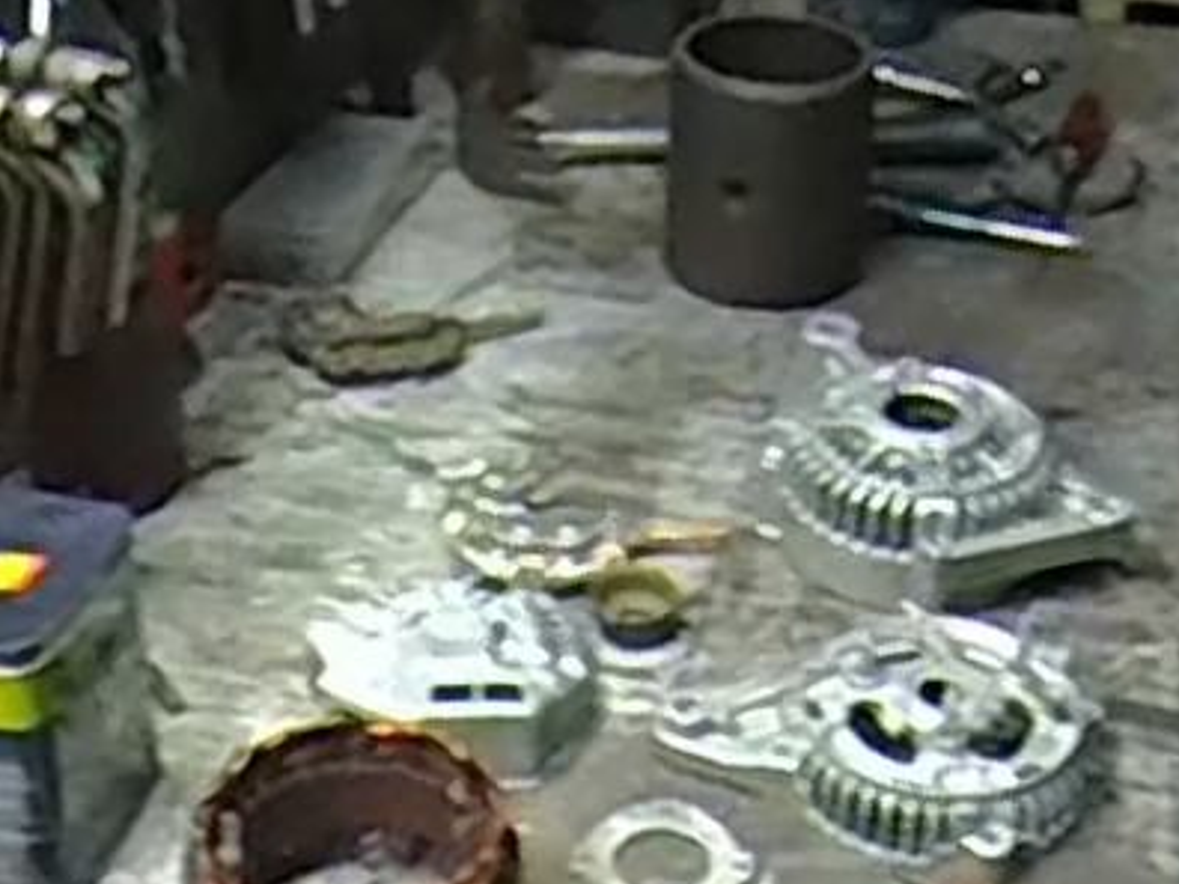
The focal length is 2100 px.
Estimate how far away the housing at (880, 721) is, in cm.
84.1
